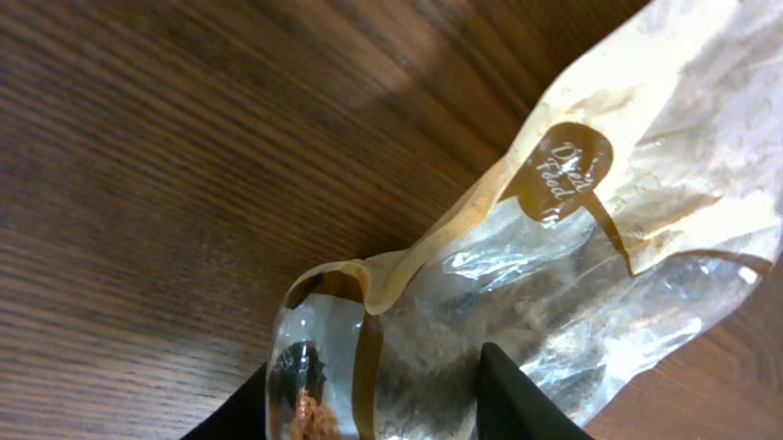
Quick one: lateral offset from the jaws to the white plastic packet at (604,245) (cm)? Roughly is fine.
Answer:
7cm right
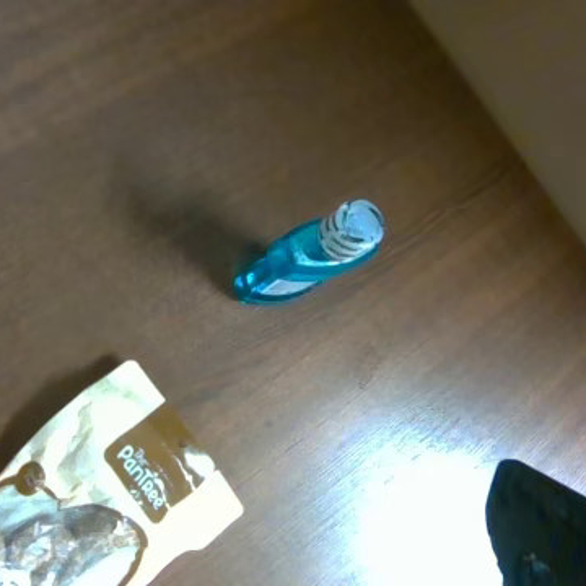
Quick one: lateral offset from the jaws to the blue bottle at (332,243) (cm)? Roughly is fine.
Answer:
6cm right
